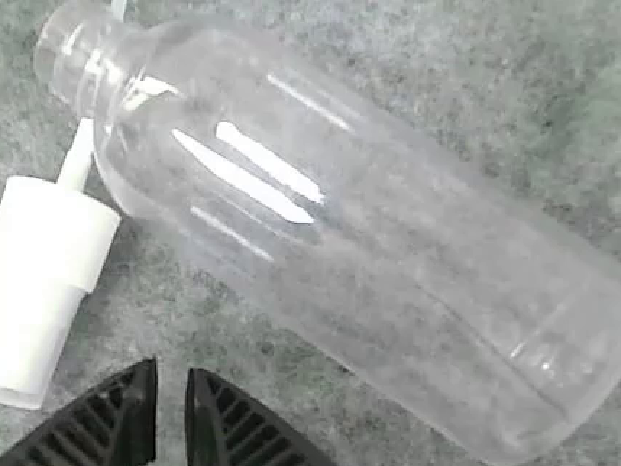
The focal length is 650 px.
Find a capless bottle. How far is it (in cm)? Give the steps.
Position in the image: (348, 264)
Edges: (46, 25), (606, 399)
Size in the image = √((606 - 46)² + (399 - 25)²) = 673 px
True size ≈ 14.7 cm
Depth = focal length · true size / size in the image = 650 · 14.7 / 673 = 14.2 cm
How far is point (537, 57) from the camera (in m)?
0.148
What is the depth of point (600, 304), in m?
0.139
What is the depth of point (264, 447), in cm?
10.7
